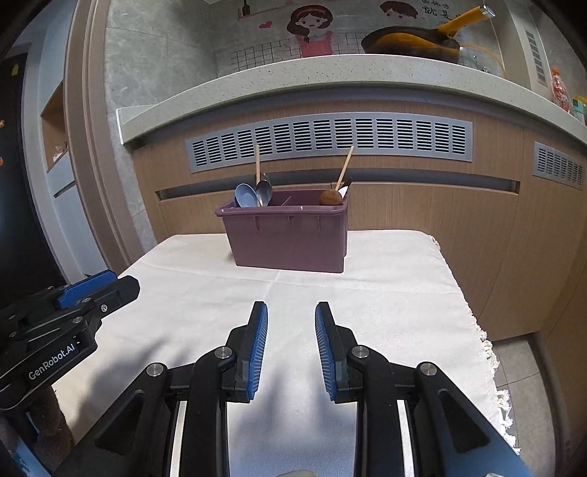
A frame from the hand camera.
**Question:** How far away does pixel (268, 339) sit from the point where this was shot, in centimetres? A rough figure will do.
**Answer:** About 23 centimetres.

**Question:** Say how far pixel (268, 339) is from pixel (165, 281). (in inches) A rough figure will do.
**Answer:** About 9 inches.

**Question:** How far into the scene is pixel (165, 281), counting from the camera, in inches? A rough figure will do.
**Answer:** About 14 inches.

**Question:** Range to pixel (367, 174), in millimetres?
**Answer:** About 401 millimetres.

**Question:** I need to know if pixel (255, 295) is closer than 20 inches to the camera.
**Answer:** Yes.

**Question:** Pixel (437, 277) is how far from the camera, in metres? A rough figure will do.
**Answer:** About 0.28 metres.

